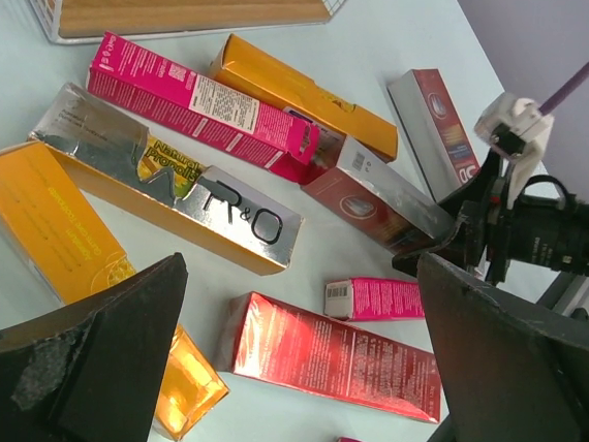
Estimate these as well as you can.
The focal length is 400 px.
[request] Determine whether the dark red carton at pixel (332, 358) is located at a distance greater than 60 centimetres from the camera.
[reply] nope
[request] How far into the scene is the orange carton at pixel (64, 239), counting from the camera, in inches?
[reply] about 8.9 inches
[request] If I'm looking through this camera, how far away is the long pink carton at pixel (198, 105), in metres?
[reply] about 0.311 metres
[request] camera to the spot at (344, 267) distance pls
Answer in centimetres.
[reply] about 38.3 centimetres
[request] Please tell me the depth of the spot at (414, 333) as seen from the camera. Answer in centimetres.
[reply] about 40.6 centimetres
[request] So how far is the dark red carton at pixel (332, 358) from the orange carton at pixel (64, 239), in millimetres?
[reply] about 196 millimetres
